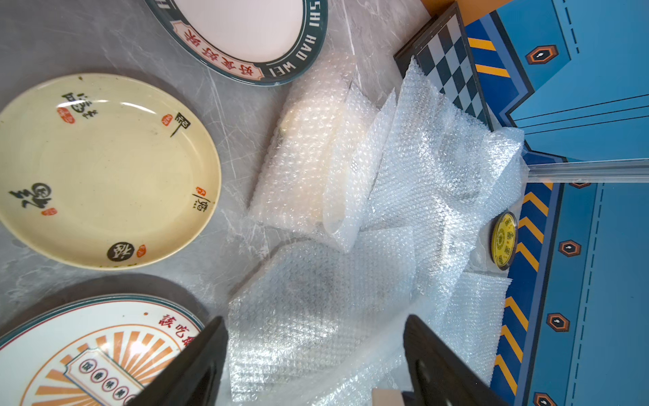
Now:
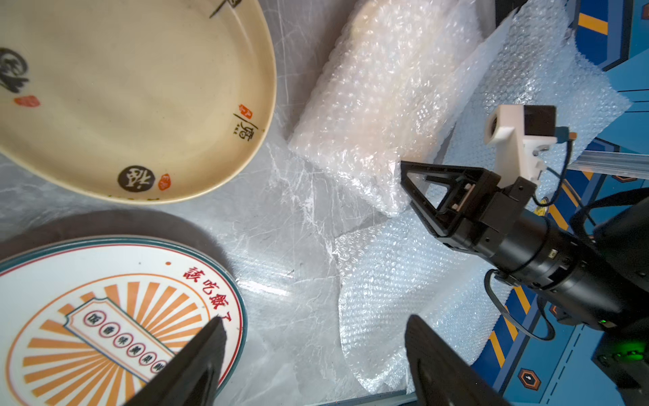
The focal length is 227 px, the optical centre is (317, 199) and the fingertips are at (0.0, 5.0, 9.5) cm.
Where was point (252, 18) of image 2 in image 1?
[198, 132]
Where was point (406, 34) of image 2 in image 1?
[322, 120]
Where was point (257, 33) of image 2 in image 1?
[203, 140]
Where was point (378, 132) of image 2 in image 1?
[316, 192]
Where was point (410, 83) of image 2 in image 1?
[337, 148]
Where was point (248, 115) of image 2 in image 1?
[203, 193]
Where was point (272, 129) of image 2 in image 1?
[225, 198]
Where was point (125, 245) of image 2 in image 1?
[113, 301]
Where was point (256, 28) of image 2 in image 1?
[202, 137]
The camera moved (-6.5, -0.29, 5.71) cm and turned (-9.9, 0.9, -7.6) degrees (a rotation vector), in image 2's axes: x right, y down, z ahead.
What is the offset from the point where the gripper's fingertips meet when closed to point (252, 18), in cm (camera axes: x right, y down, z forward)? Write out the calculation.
Same point in image 1: (198, 132)
Lens distortion: small
Corrected for the turn = (198, 132) rotated by (9.9, -0.9, 7.6) degrees = (198, 69)
Disparity in x = 198 − 252 = -54 px
Pixels from centre = 198 − 317 = -119 px
Depth = (focal length × move right − pixels from centre × move ahead) / disparity = (227 × (-6.5) − (-119) × 5.71) / (-54) = (-1475.5 − (-679.49)) / (-54) = -796.01 / (-54) = 14.7 cm
Right of the camera ≈ -4.2 cm
Down from the camera ≈ -10.9 cm
From the fingertips = (right, down, depth) − fingertips = (-4.2, -10.9, 14.7) − (0.0, 5.0, 9.5) = (-4.2, -15.9, 5.2) cm
Between the fingers? no
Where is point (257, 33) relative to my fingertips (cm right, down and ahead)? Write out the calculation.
Same point in image 1: (203, 140)
Lens distortion: small
Corrected for the turn = (203, 140) rotated by (9.9, -0.9, 7.6) degrees = (203, 79)
Disparity in x = 203 − 257 = -54 px
Pixels from centre = 203 − 317 = -114 px
Depth = (focal length × move right − pixels from centre × move ahead) / disparity = (227 × (-6.5) − (-114) × 5.71) / (-54) = (-1475.5 − (-650.94)) / (-54) = -824.56 / (-54) = 15.3 cm
Right of the camera ≈ -4.1 cm
Down from the camera ≈ -10.4 cm
From the fingertips = (right, down, depth) − fingertips = (-4.1, -10.4, 15.3) − (0.0, 5.0, 9.5) = (-4.1, -15.4, 5.8) cm
Between the fingers? no
